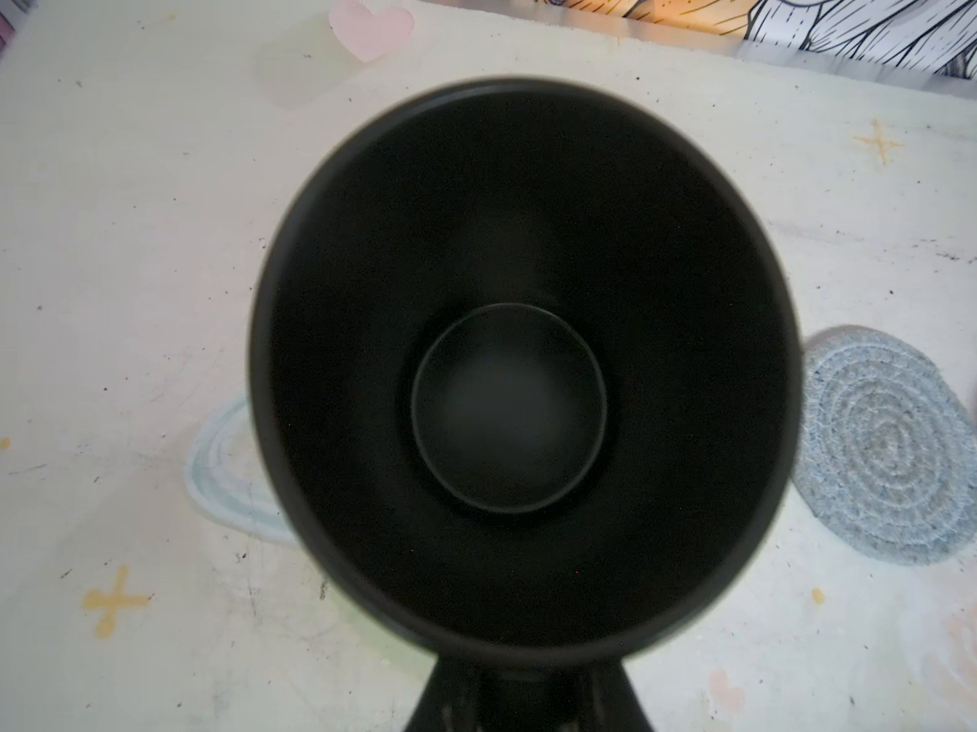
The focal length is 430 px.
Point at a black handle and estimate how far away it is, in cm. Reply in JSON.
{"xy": [486, 714], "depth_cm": 6.1}
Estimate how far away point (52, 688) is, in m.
0.159
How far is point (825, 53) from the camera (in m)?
0.322
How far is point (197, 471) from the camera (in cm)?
18.5
